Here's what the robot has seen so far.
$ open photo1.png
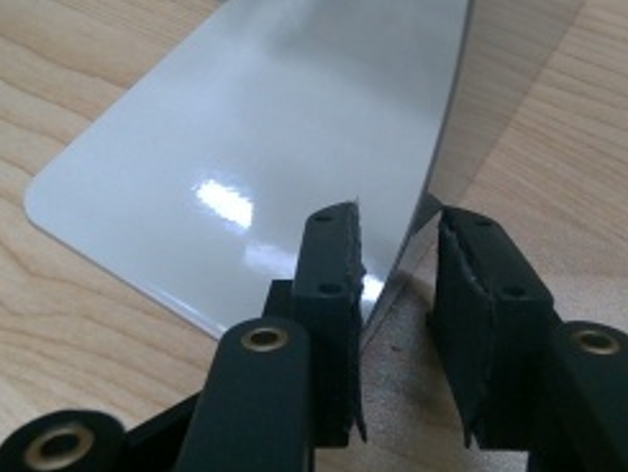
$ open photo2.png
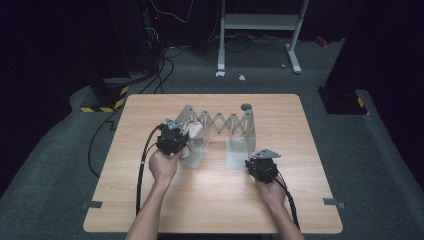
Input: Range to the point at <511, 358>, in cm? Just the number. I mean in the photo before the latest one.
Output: 7.0
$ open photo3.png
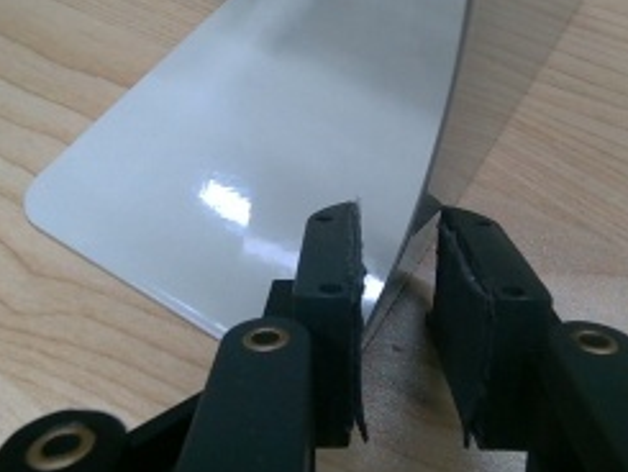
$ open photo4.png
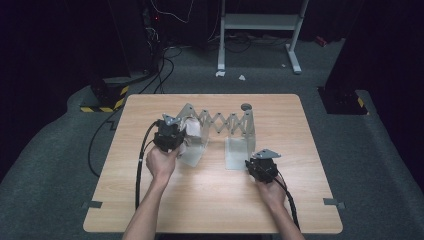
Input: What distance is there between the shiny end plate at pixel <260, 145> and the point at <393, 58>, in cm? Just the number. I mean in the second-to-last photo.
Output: 4.5
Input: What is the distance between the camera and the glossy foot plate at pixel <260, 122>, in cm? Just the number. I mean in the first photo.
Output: 13.8
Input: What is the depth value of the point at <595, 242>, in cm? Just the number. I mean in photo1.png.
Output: 11.6
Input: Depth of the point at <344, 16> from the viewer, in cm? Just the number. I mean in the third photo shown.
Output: 15.7
